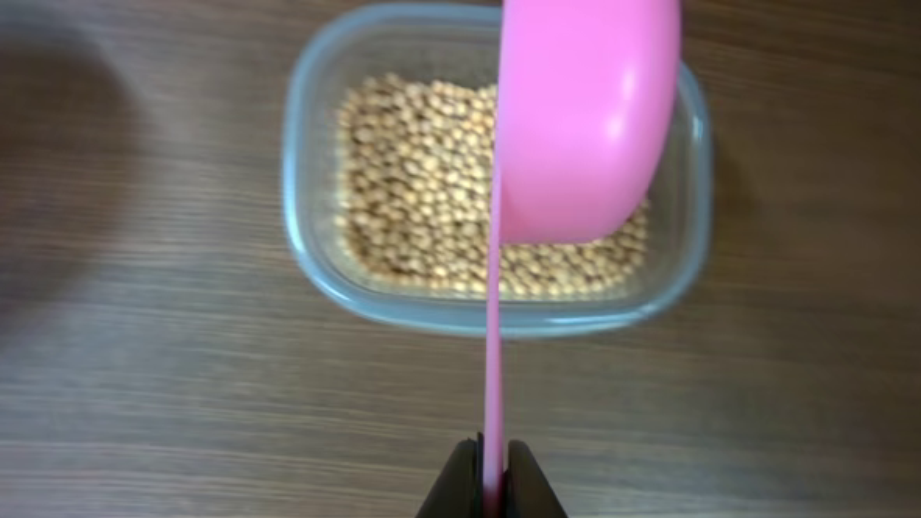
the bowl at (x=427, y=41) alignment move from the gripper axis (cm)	left by 3; up by 7
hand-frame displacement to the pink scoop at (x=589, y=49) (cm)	right by 2; up by 7; forward by 4
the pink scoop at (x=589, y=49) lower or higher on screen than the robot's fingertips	higher
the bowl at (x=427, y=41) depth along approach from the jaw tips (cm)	14
